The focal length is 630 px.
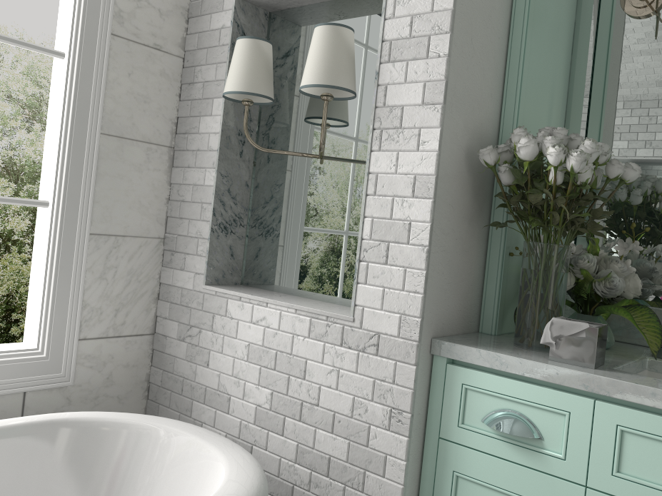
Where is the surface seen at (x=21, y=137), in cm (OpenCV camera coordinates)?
(-347, -124, 701)

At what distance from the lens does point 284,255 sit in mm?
2362

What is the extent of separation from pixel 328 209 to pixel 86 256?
2.92 ft

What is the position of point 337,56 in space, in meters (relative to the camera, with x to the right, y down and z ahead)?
(0.02, -0.58, 1.90)

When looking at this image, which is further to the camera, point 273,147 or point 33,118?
point 33,118

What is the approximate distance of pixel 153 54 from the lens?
2.40 metres

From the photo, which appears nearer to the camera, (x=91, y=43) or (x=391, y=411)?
(x=391, y=411)

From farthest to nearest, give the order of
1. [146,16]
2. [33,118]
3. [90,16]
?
[33,118] > [146,16] > [90,16]

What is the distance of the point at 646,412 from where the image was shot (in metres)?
1.49

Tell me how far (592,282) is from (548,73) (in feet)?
2.46

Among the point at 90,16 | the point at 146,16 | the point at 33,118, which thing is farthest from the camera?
the point at 33,118

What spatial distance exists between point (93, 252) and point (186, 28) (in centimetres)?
97

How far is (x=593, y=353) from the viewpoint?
1620 millimetres

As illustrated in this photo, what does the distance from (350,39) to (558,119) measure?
2.78 feet

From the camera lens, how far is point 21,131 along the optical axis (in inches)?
276

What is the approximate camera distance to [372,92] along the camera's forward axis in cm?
214

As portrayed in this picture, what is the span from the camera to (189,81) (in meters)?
2.48

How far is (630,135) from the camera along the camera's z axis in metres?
2.19

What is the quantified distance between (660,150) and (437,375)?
3.63 ft

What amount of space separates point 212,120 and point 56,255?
741 mm

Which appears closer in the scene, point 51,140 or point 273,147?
point 51,140

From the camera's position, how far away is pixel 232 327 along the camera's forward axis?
7.41 feet

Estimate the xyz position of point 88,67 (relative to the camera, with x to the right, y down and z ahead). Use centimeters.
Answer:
(-86, -64, 220)
